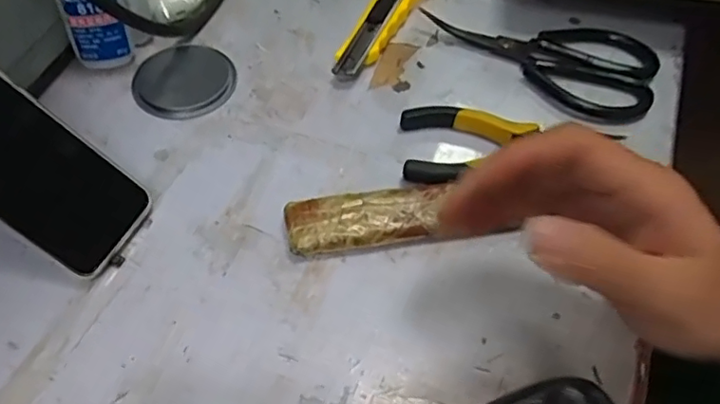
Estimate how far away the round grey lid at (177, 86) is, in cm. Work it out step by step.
Opposite edges: (131, 81), (236, 81)
Physical size ≈ 8.4 cm
Apparent size = 236 - 131 = 105 px
Focal length ≈ 580 px
Distance from the camera = focal length · physical size / apparent size = 580 · 8.4 / 105 = 46.4 cm
